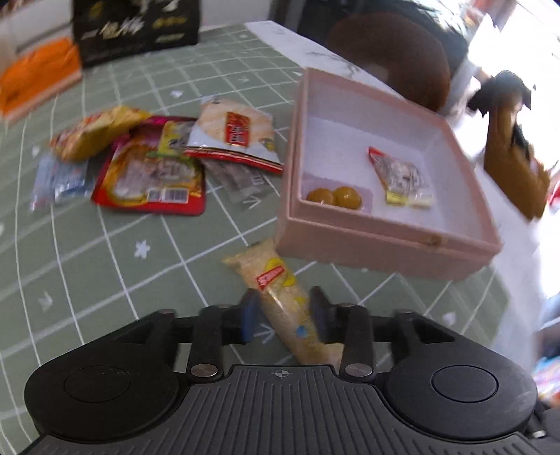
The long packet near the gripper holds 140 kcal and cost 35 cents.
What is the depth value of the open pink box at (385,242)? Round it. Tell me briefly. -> 17 centimetres or so.
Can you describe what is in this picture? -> A black gripper is over a tiled-pattern surface holding several snack packets and an open box with a few small items inside.
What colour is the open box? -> Pale pink
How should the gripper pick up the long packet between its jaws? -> Close the jaws gently across its narrow width so the contents aren't crushed.
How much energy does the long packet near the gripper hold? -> 140 kcal
